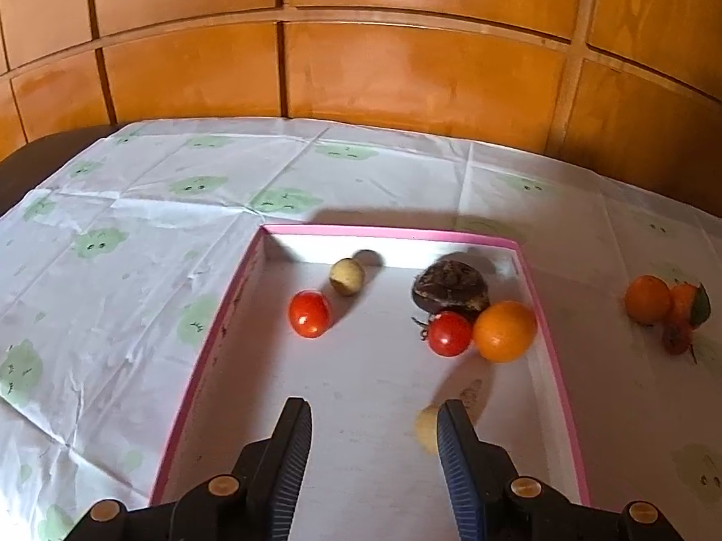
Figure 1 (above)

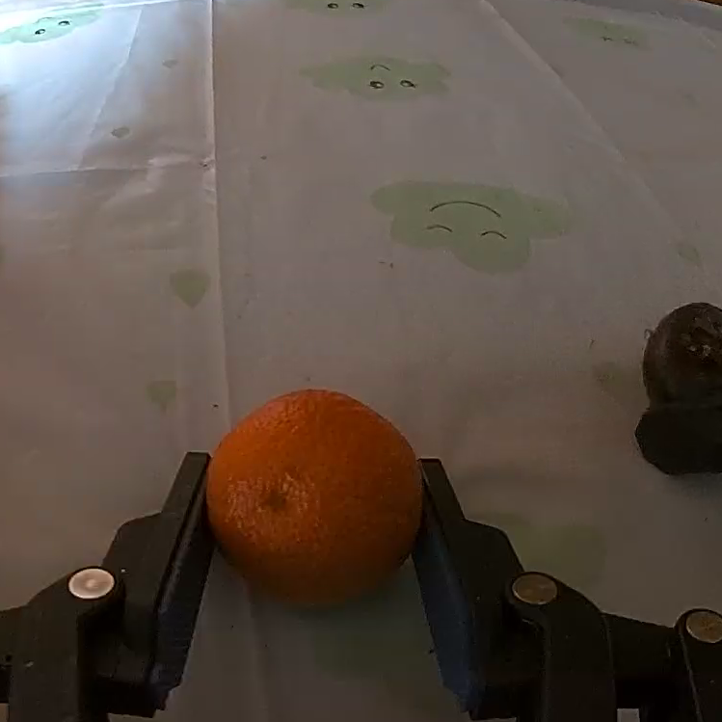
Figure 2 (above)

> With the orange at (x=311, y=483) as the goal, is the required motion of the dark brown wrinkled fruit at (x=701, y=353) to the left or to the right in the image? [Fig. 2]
Left
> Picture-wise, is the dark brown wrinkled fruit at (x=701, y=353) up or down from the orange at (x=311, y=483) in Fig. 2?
Up
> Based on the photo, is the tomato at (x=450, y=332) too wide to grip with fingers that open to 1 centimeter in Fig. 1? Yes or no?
Yes
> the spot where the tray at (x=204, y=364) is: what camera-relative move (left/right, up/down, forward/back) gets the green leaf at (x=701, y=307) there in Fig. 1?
Left: 34.6 centimeters / down: 2.9 centimeters / back: 4.2 centimeters
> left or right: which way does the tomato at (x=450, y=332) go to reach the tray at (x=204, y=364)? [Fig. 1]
Left
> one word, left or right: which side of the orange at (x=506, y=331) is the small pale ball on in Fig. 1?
Left
